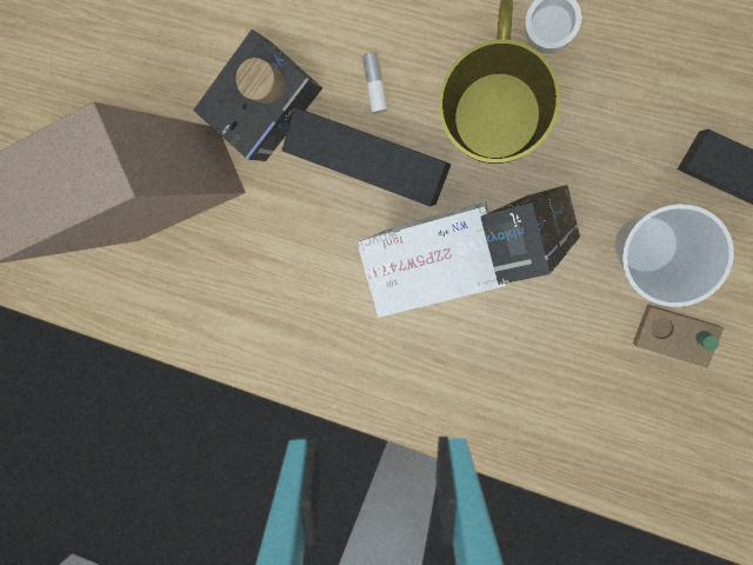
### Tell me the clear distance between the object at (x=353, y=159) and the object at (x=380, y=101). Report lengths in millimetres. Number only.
19

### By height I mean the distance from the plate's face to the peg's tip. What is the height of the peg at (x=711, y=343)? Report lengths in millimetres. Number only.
18

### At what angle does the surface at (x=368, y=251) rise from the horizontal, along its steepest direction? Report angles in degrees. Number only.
0

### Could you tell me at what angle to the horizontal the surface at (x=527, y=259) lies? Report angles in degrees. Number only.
15

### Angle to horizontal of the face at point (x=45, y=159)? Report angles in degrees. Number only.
0

